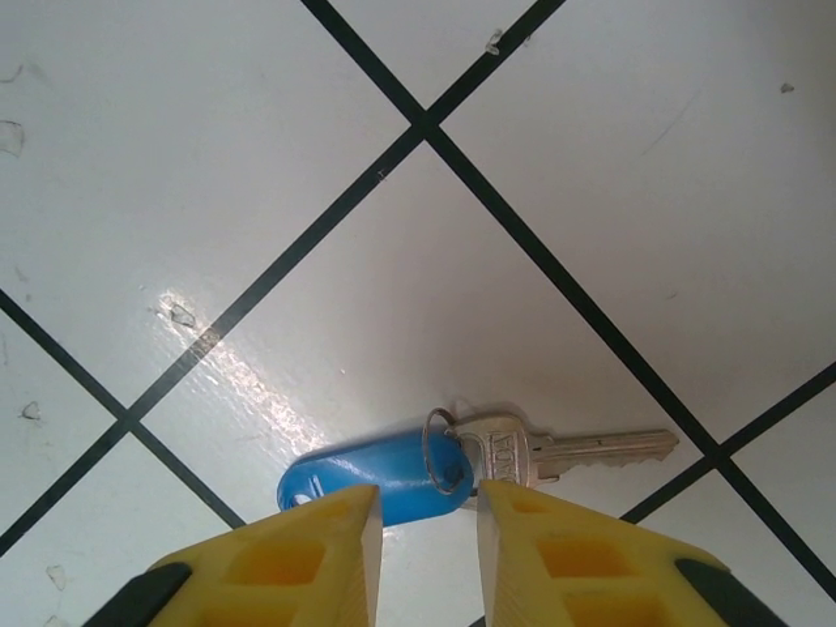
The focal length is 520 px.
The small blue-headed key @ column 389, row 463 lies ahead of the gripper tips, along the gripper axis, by 24 millimeters.
